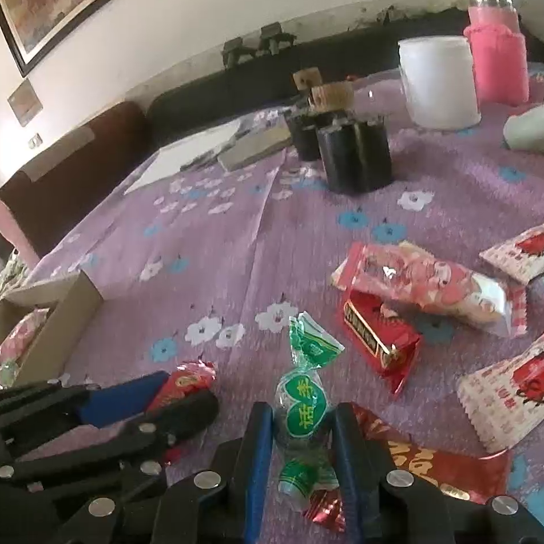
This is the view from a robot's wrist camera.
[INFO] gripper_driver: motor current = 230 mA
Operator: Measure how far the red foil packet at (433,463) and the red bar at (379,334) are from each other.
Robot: 6 cm
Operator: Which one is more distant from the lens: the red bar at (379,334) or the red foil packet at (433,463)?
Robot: The red bar
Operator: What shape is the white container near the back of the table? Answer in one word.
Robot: Cylindrical
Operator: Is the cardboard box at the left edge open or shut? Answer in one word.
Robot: Open
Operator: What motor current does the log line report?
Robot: 230 mA
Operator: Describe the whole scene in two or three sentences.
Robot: A black gripper with blue pads reaches over a table covered with a purple floral cloth, where wrapped candies in green, red, pink and white are scattered. Farther back are dark cylindrical containers, a white container and a pink one. A framed picture hangs on the pale wall at the upper left.
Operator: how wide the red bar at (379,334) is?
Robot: 2 cm
